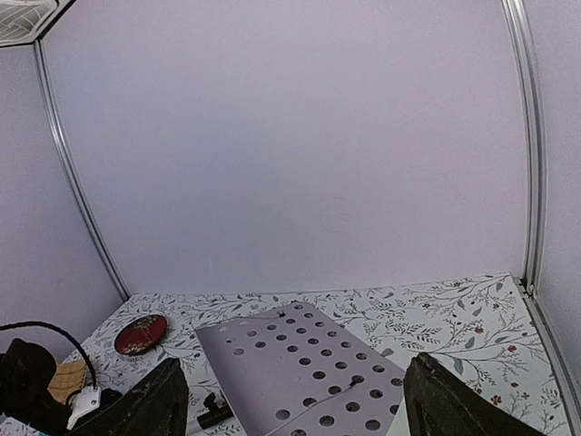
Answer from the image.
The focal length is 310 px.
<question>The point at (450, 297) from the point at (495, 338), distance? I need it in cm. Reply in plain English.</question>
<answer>The distance separating the point at (450, 297) and the point at (495, 338) is roughly 14.4 cm.</answer>
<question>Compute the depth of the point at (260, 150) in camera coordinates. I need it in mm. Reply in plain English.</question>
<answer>The depth of the point at (260, 150) is 615 mm.</answer>
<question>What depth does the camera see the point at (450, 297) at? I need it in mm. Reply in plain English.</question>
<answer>Seen from the camera, the point at (450, 297) lies at a depth of 554 mm.</answer>
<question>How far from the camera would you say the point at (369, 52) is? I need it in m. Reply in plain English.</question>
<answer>The camera sees the point at (369, 52) at a depth of 0.481 m.</answer>
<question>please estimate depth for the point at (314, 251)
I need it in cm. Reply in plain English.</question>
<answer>The z-distance from the camera to the point at (314, 251) is 67.7 cm.</answer>
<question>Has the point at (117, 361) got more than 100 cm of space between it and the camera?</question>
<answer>no</answer>
